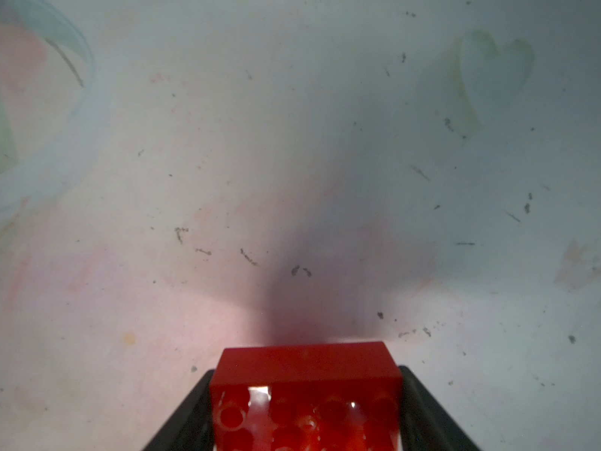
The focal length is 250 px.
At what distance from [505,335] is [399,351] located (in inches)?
2.24

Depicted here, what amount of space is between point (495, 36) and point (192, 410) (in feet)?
0.56

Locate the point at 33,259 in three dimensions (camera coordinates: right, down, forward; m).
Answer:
(-0.117, 0.014, 0.110)

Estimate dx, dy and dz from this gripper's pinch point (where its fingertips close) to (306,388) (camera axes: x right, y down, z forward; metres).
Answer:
(0.001, -0.005, -0.015)

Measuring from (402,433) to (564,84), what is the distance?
0.491ft

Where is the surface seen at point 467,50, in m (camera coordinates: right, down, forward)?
(0.069, -0.068, 0.108)

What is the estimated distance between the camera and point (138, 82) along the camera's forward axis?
0.335 feet

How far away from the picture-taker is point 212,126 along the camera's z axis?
10.6cm

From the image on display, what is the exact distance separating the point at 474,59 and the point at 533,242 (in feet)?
0.28

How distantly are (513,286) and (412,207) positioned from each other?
6.7 centimetres

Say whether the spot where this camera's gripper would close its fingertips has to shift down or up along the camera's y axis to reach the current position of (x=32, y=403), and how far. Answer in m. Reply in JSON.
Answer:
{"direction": "down", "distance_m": 0.027}

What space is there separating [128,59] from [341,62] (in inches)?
3.31

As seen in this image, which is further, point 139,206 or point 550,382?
point 550,382

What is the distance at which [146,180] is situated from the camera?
0.11m

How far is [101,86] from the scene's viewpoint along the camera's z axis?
10.2cm

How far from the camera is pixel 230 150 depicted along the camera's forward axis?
4.27 inches

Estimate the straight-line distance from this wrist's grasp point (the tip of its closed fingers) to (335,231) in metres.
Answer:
0.06

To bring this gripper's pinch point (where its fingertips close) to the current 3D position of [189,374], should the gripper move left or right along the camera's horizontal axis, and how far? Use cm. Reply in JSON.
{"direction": "left", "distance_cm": 5.6}

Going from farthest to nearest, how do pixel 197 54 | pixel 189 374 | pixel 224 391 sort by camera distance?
pixel 189 374 > pixel 197 54 > pixel 224 391

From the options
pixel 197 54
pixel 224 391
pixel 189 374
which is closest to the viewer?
pixel 224 391

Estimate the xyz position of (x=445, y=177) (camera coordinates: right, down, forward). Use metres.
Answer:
(0.066, -0.020, 0.116)

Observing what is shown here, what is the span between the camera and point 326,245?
0.12 meters

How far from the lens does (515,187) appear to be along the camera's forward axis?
0.389 ft

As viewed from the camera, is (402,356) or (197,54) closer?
(197,54)

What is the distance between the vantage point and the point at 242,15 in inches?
3.97

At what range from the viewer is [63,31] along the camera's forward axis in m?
0.10

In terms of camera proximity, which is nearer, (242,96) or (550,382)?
(242,96)
